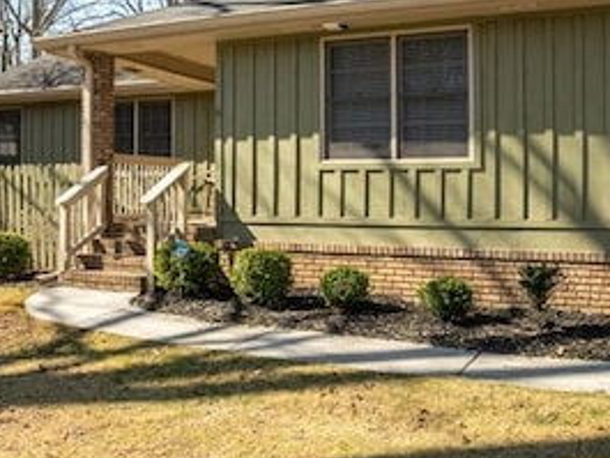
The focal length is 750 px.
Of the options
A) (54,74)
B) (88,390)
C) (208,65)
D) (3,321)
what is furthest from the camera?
(54,74)

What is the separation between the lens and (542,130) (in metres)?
7.59

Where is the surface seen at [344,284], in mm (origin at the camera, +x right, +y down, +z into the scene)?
(380, 532, 7509)

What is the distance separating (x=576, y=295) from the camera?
7458 millimetres

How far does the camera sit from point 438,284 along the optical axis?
7.14 metres

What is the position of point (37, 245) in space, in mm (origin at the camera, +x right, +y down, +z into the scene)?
(-3936, 218, 10891)

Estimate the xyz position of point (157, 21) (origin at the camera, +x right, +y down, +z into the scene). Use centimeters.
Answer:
(-180, -253, 888)

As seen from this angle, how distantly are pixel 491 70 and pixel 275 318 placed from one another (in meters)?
3.40

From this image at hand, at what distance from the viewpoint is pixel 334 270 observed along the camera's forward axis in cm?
771

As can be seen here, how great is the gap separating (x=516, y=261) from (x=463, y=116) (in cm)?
161

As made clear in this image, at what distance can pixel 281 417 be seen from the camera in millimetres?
4829

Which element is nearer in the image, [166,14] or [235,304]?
[235,304]

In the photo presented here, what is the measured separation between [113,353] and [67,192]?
13.7 feet

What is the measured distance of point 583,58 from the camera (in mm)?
7425

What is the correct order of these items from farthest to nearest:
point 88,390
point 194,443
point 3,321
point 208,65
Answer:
point 208,65, point 3,321, point 88,390, point 194,443

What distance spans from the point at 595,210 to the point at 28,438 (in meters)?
5.54

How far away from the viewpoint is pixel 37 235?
10874 mm

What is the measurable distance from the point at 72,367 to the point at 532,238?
458 cm

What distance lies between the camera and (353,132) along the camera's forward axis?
27.6ft

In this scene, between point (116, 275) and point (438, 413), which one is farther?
point (116, 275)

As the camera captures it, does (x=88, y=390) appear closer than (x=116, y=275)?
Yes

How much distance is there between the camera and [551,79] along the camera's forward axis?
7533 mm

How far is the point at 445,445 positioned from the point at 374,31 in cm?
517
